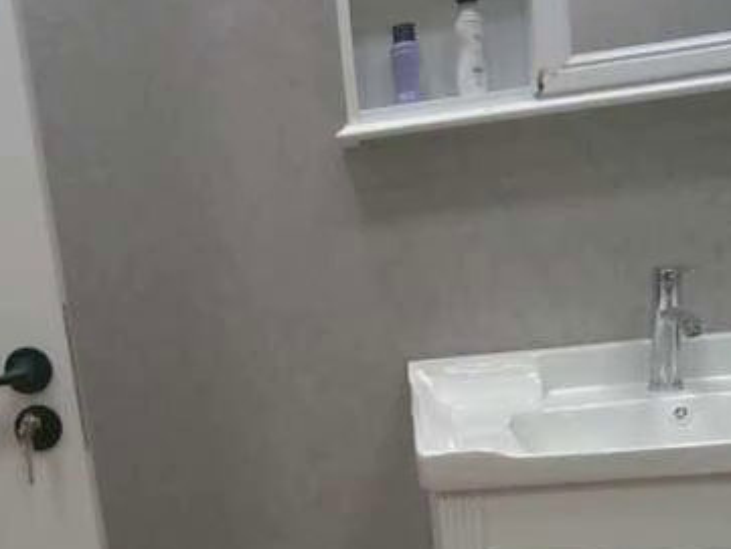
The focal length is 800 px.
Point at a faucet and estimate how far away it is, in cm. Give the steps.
Pixel: (677, 323)
Edges: (675, 388), (680, 267)
Apparent span = sqrt((680 - 675)^2 + (388 - 267)^2) = 121 px
Actual span ≈ 18.3 cm
Depth = focal length * actual span / apparent span = 800 * 18.3 / 121 = 121.0 cm
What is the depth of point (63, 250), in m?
1.193
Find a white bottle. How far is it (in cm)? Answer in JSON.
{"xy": [470, 73], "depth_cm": 117.2}
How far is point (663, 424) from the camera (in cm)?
110.3
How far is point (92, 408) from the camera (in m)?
1.220
